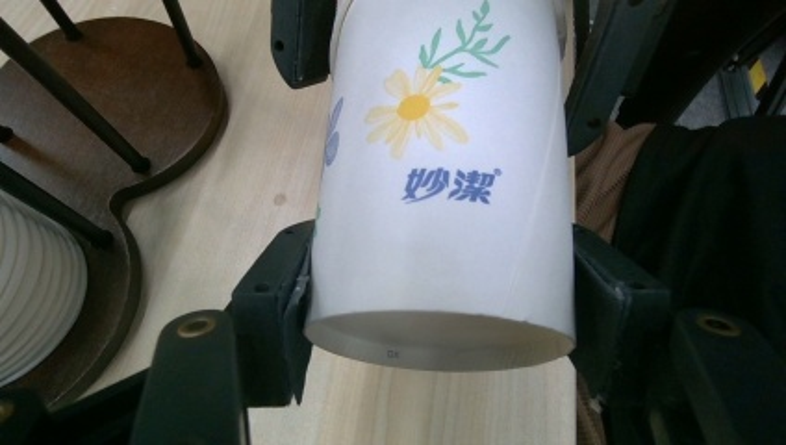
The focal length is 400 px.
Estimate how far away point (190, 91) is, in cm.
20.4
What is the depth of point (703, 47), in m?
0.348
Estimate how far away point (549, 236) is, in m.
0.065
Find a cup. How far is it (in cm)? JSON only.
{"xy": [436, 186], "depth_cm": 6.2}
